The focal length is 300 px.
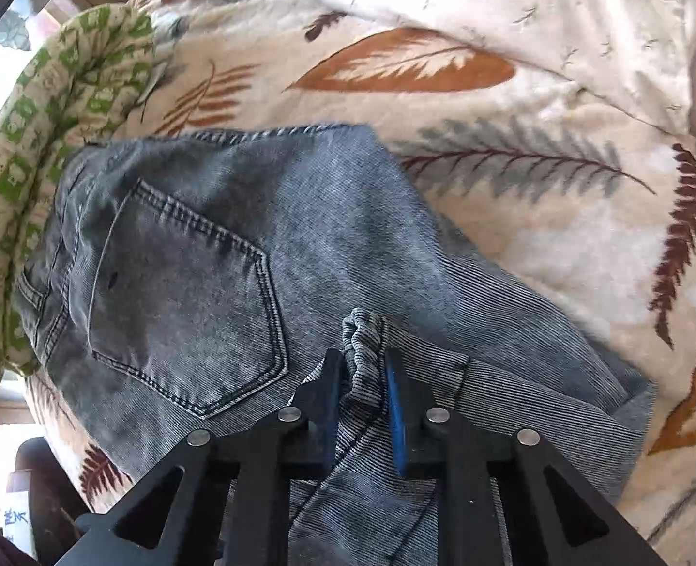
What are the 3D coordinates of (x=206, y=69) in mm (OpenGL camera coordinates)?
(-148, 217, -220)

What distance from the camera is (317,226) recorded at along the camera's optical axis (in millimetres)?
136

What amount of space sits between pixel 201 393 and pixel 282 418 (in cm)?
8.8

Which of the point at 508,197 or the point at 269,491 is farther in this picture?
the point at 508,197

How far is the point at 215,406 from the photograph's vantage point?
134mm

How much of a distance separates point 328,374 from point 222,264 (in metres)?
0.08

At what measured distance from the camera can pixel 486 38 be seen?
0.495ft

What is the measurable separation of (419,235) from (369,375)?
61mm

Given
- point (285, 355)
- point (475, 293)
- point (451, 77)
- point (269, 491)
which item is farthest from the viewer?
point (451, 77)

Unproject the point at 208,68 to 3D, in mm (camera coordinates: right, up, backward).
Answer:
(-145, 217, -220)

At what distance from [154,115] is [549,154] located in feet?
1.14

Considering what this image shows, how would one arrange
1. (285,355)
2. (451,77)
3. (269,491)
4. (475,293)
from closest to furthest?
(269,491) → (475,293) → (285,355) → (451,77)

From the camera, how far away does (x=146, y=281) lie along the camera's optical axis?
14.0cm

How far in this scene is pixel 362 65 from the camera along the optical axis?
0.18 meters

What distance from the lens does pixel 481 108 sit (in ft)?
0.51

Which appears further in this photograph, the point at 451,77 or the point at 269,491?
the point at 451,77

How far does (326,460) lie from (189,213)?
132mm

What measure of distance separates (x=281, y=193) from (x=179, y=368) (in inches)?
4.30

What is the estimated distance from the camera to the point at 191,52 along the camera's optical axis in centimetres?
23.4

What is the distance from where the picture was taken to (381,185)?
5.00 inches

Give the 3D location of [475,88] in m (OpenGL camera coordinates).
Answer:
(0.087, 0.135, -0.160)

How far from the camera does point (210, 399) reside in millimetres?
135
